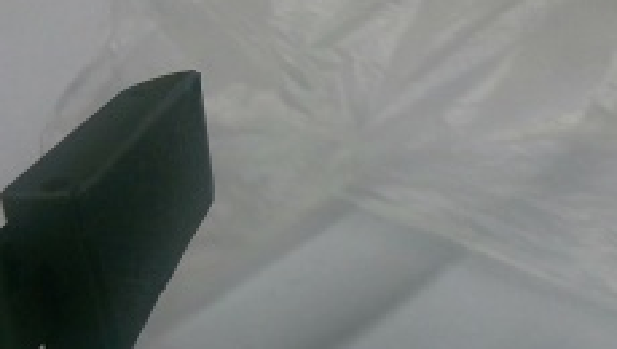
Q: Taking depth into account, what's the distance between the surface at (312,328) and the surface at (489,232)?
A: Approx. 62 millimeters.
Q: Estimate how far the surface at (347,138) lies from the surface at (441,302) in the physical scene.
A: Approx. 69 millimeters.
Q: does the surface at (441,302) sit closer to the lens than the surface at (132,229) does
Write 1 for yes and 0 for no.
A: 0
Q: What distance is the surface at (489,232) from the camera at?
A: Approx. 180 millimeters.
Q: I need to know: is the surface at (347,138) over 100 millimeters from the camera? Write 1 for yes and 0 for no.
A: 1
